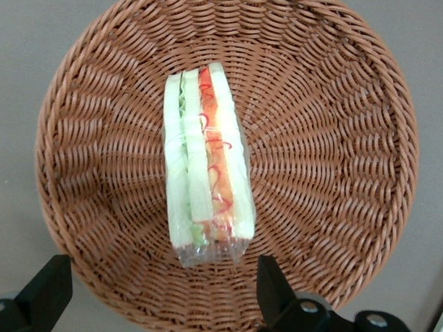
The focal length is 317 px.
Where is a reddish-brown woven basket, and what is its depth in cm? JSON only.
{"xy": [334, 123], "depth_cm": 28.4}
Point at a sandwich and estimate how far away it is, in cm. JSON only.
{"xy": [206, 168], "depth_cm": 19.0}
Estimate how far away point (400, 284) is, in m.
0.31
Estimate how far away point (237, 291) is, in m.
0.28
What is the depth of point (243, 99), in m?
0.27
